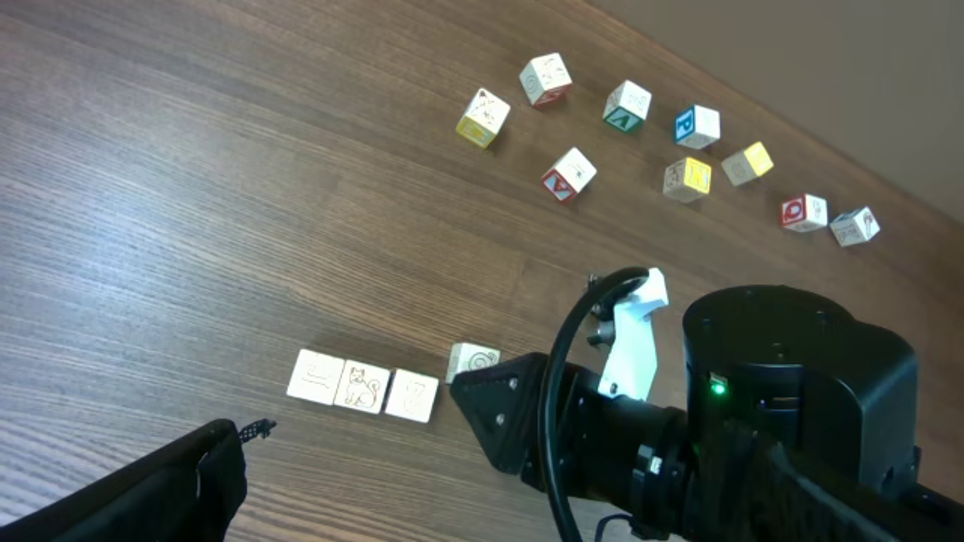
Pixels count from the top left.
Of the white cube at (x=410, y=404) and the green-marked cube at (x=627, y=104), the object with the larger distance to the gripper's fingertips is the green-marked cube.
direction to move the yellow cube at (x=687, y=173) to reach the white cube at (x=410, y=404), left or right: left
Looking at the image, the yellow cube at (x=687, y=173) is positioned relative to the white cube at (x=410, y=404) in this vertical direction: up.
